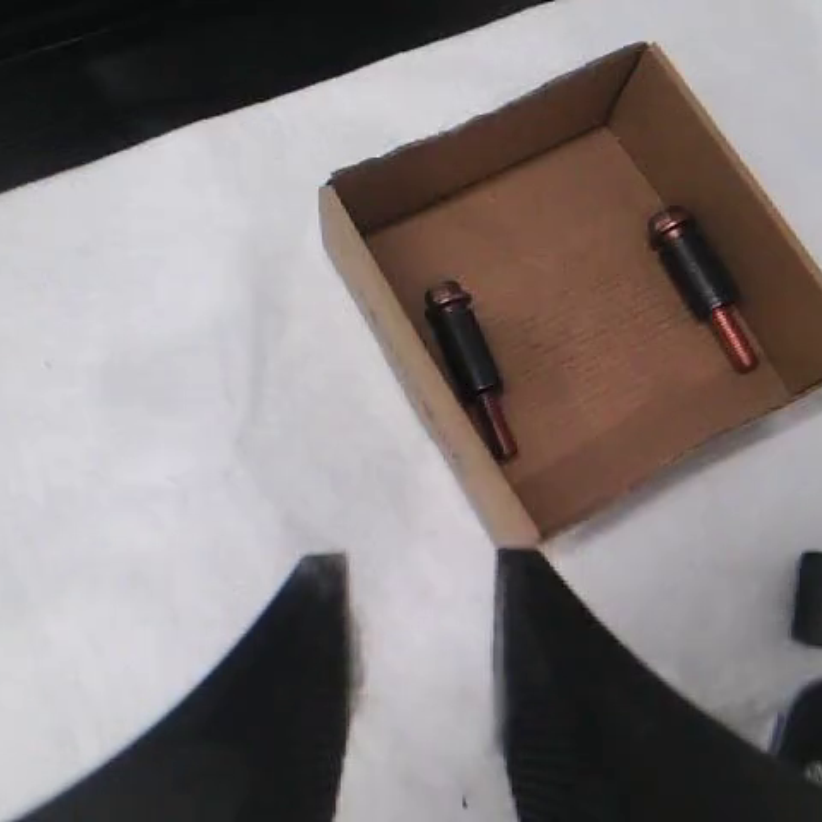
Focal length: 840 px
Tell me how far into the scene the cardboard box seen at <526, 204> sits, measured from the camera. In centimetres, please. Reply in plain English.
Looking through the camera, the cardboard box seen at <526, 204> is about 37.3cm away.
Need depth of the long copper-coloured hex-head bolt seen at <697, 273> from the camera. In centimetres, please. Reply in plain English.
The long copper-coloured hex-head bolt seen at <697, 273> lies at roughly 35.3cm from the camera.
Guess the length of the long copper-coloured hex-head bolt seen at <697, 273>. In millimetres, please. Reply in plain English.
The true length of the long copper-coloured hex-head bolt seen at <697, 273>, not its pixel size, is 75mm.
